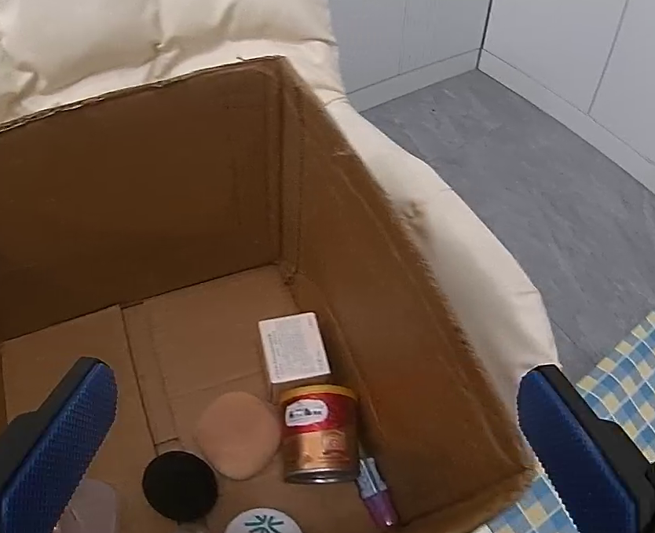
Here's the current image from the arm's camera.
[request] is the point at (279, 377) closer than 30 inches to the camera
[reply] Yes
[request] Which is farther out, the point at (164, 286) or the black round puff located at (181, 486)?
[reply] The point at (164, 286)
[request] Camera-to-thin tube located at (375, 491) range? Round it.
[reply] 13 inches
[request] how far is it the point at (279, 377) to the black round puff located at (181, 486)
Round it.
[reply] 4 inches
[request] Which is further into the scene, the point at (587, 158) or the point at (4, 342)?
[reply] The point at (587, 158)
[request] Work out whether the point at (591, 520) or the white carton located at (294, 350) is the more distant one.
[reply] The white carton located at (294, 350)
